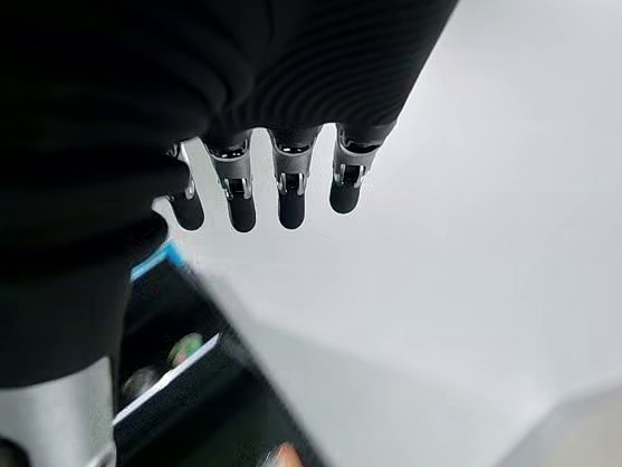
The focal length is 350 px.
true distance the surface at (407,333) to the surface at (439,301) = 8.4 cm
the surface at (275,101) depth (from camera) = 8.2 cm
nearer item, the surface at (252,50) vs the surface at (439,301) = The surface at (252,50)
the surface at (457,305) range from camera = 63.5 cm
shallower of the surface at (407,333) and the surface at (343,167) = The surface at (343,167)
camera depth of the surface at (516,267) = 60.9 cm
